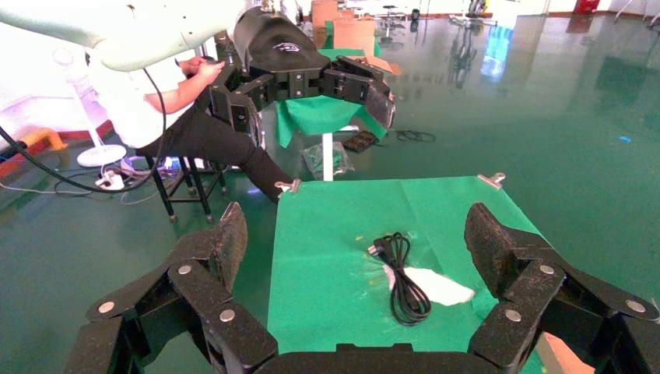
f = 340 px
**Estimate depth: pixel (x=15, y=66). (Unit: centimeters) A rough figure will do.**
About 191 cm

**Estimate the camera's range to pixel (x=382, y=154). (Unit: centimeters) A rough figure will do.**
About 209 cm

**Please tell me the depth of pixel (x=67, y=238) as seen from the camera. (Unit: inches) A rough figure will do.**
About 61 in

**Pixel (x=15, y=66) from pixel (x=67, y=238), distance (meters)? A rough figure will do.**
About 1.15 m

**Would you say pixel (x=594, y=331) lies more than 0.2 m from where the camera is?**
Nope

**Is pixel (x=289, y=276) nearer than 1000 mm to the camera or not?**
Yep

